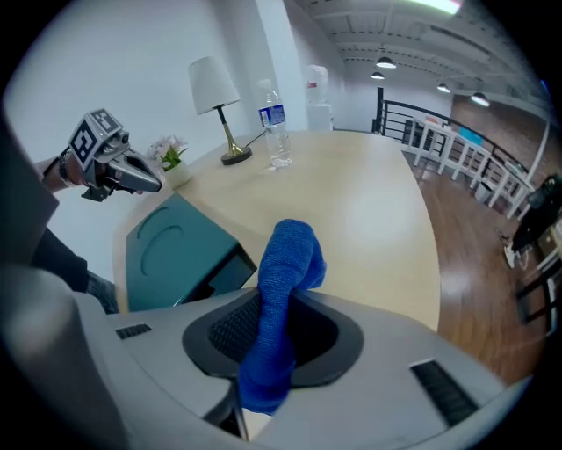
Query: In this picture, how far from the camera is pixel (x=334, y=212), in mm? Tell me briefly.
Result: Maybe 217mm.
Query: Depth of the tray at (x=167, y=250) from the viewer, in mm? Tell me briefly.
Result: It's about 135mm away.
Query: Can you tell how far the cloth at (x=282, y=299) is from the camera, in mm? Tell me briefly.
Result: Approximately 92mm.
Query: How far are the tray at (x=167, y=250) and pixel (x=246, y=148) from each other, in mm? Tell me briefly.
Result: Roughly 496mm.
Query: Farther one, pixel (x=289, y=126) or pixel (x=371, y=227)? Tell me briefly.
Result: Pixel (x=289, y=126), it's more distant.
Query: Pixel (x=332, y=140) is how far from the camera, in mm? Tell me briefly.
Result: It's about 468mm away.
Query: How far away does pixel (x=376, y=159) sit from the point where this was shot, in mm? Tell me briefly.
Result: Estimated at 317mm.
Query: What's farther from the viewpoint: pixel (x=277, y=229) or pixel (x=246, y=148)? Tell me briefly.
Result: Pixel (x=246, y=148) lies farther out.
